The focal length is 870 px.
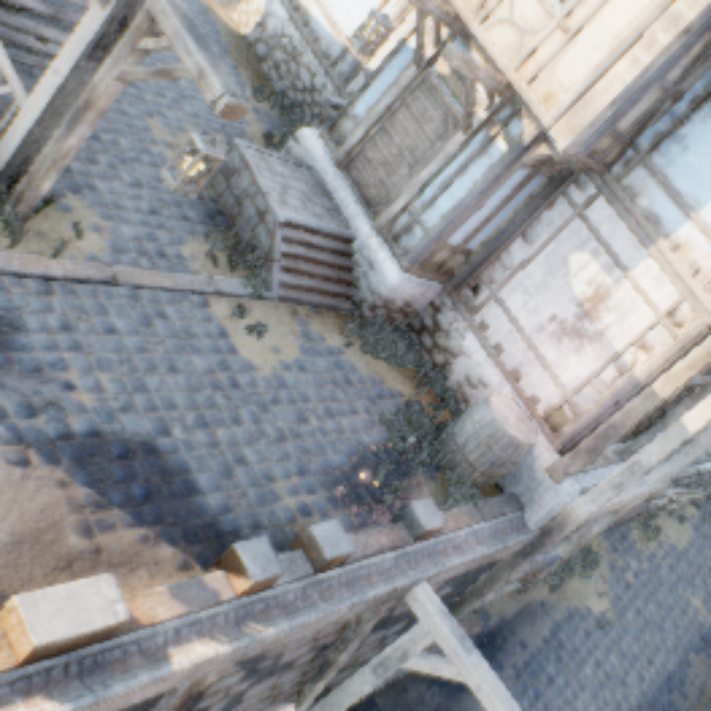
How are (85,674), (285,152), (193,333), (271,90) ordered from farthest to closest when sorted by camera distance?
(271,90)
(285,152)
(193,333)
(85,674)

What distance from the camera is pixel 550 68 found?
11.2 m

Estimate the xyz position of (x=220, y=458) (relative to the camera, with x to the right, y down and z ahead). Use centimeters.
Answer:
(-130, 105, 938)

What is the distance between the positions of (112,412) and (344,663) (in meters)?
4.77

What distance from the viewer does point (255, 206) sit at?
12.3 metres

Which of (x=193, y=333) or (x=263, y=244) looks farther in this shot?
(x=263, y=244)

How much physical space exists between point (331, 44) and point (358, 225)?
5135 mm

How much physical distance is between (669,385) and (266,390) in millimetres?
5163

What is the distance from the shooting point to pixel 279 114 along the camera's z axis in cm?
1640

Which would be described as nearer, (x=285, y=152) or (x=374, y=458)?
(x=374, y=458)

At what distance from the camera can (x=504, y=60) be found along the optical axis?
1164 centimetres

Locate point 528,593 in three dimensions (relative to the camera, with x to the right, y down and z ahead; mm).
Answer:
(3231, 4362, 15648)

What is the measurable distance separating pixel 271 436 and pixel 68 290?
2.57 metres

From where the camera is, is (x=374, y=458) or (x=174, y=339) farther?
(x=374, y=458)

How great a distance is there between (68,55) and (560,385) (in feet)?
23.9

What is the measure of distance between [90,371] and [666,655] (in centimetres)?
1282

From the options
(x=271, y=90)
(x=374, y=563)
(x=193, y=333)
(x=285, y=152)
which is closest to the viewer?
(x=374, y=563)

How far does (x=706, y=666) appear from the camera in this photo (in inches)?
666

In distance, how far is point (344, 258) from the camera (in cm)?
1305

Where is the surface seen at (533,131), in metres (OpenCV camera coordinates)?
(2.46, -3.06, 11.48)

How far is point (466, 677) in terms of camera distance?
9.47 metres

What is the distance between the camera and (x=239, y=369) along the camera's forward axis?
34.7ft

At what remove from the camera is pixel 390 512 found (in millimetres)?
10543
